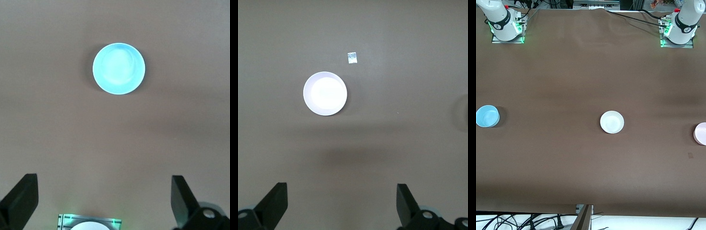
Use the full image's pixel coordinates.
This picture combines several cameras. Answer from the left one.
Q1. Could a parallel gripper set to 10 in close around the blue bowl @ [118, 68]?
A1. yes

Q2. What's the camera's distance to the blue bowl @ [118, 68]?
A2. Judging by eye, the blue bowl @ [118, 68] is 22.0 in from the camera.

